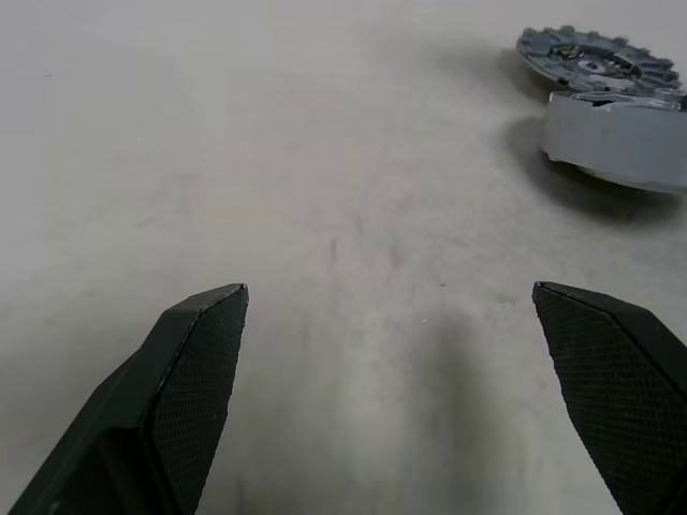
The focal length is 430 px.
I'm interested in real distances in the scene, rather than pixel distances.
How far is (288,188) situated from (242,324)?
0.267 feet

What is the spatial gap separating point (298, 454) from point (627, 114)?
16.2 cm

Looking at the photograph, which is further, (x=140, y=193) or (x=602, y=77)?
(x=602, y=77)

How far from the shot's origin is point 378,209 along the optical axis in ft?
0.534

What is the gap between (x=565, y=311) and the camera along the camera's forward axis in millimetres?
89

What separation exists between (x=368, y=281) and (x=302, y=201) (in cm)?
4.4

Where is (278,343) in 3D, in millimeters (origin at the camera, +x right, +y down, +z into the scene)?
(-18, 24, 121)

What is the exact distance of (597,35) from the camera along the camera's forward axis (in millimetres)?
258

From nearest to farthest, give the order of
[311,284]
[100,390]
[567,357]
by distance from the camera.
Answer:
[100,390] → [567,357] → [311,284]

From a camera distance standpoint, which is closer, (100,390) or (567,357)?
(100,390)

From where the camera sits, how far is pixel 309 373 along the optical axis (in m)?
0.117

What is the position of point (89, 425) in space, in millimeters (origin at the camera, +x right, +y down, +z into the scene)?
(-34, 22, 56)

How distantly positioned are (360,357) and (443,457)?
3.4 centimetres

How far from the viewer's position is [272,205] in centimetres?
15.8

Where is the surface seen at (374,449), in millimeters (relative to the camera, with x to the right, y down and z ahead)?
(8, 49, 107)

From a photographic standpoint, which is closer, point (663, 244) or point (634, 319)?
point (634, 319)

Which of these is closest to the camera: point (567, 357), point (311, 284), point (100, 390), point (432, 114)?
point (100, 390)

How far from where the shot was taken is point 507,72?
261mm

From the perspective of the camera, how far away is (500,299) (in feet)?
0.465

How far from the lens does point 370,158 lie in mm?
183

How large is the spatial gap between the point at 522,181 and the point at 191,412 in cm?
16.8

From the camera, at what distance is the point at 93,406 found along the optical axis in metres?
0.059

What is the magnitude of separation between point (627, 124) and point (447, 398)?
121 mm
